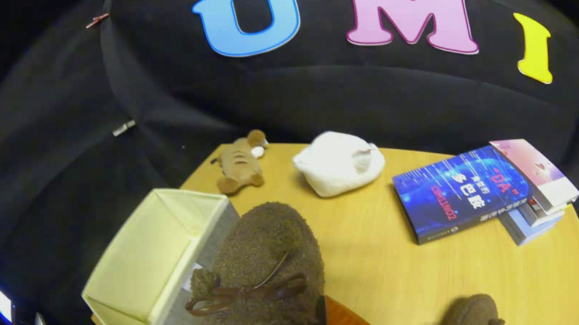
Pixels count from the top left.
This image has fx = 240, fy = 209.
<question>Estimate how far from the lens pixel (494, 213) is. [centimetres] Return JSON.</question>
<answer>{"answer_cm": 29.6}</answer>
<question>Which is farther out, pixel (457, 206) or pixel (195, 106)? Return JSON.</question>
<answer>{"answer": "pixel (195, 106)"}</answer>
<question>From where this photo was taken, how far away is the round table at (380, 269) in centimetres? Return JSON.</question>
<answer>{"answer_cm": 33.1}</answer>
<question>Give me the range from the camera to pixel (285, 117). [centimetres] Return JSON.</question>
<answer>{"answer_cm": 76.3}</answer>
